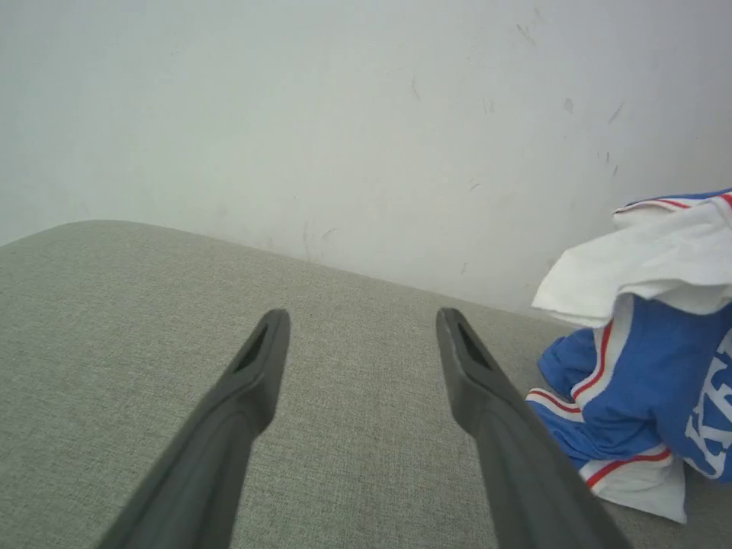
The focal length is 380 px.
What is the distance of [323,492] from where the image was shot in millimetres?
211

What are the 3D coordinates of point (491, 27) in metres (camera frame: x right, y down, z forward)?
(0.157, -0.309, 0.455)

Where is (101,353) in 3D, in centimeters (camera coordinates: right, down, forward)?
(-18.5, 5.5, 26.6)

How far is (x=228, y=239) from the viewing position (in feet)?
2.085

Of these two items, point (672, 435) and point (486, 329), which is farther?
point (486, 329)

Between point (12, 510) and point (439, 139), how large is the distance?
21.03 inches

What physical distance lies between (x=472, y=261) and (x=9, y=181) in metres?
0.796

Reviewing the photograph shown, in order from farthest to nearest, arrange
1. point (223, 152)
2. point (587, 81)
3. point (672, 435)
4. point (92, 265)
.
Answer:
point (223, 152), point (587, 81), point (92, 265), point (672, 435)

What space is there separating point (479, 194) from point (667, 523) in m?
0.422

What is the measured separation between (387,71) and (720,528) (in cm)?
55.2

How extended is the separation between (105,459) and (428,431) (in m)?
0.191

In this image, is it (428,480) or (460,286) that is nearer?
(428,480)

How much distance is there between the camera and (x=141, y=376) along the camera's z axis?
10.03 inches

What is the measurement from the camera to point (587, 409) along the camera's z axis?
23.5 cm

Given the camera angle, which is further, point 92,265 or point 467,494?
point 92,265

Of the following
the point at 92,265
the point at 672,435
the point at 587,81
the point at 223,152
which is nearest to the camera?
the point at 672,435

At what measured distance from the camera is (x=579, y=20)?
439 millimetres

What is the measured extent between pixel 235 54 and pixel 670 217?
21.09 inches

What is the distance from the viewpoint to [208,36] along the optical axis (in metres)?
0.502

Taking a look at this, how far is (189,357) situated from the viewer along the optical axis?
27.7cm

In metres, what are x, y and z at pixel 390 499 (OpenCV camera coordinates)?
(0.014, 0.127, 0.214)

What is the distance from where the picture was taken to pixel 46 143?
60.0cm

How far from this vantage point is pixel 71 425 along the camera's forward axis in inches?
8.54
